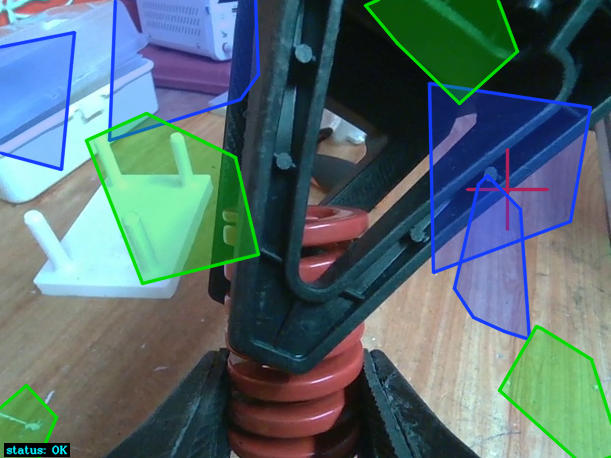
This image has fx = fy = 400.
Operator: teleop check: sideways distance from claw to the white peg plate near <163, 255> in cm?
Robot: Approximately 11.6 cm left.
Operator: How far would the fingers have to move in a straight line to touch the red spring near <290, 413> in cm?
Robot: Approximately 2.2 cm.
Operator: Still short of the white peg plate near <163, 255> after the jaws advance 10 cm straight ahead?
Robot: yes
